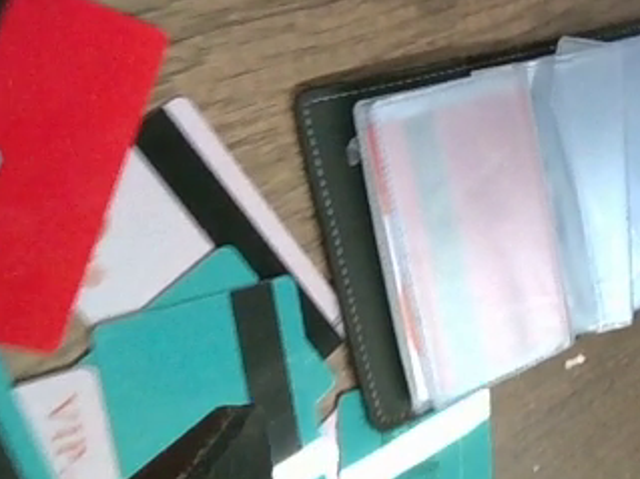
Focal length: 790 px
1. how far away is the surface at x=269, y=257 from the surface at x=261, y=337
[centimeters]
Around 2.2 centimetres.
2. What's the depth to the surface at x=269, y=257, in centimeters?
Around 22.7 centimetres.
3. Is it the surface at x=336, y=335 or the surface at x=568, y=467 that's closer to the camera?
The surface at x=336, y=335.
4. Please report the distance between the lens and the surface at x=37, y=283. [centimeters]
Around 20.5 centimetres.
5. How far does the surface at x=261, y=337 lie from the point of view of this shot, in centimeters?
Around 22.8 centimetres.
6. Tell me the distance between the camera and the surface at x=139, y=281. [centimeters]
Around 21.4 centimetres.
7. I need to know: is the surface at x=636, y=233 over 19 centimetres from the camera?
Yes.
